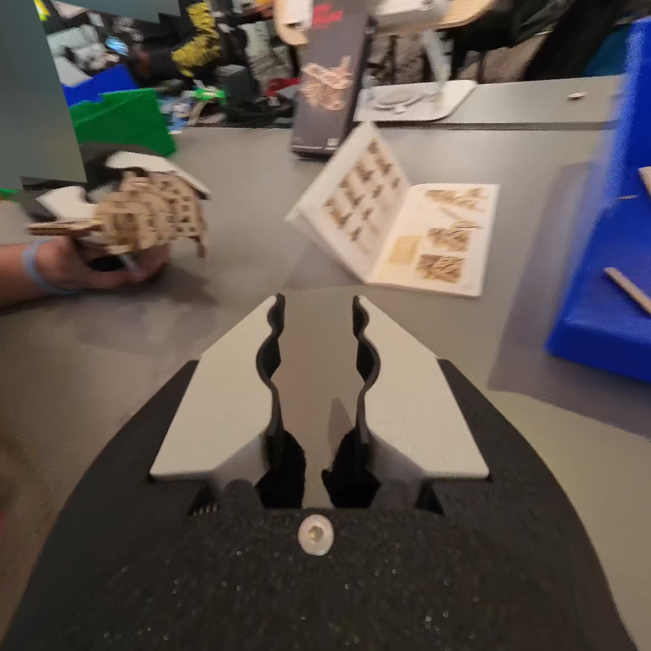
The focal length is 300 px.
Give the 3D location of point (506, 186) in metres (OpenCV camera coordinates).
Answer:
(0.188, -0.146, 0.316)

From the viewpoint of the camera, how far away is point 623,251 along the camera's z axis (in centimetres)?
23.1

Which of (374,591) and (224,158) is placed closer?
(374,591)

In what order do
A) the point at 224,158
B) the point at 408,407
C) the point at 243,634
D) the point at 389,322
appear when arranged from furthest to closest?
the point at 224,158, the point at 389,322, the point at 408,407, the point at 243,634

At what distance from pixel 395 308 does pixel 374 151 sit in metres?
0.177

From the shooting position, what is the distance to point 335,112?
16.00 inches

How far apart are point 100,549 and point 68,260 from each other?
0.344m

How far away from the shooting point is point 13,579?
17.1 cm

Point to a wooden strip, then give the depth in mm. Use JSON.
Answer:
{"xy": [640, 296], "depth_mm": 200}

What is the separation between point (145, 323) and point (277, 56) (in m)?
4.204

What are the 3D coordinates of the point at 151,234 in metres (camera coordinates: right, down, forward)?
(-0.091, -0.048, 0.156)

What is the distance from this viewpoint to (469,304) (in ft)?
0.757

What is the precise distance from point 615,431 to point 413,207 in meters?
0.249

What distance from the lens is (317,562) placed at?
0.046 meters

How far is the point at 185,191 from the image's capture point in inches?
7.59

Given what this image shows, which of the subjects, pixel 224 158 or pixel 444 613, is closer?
pixel 444 613

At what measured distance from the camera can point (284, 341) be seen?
0.793 feet

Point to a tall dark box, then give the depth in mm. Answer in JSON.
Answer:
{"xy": [328, 88], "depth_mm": 406}

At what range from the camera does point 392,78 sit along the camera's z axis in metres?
1.950
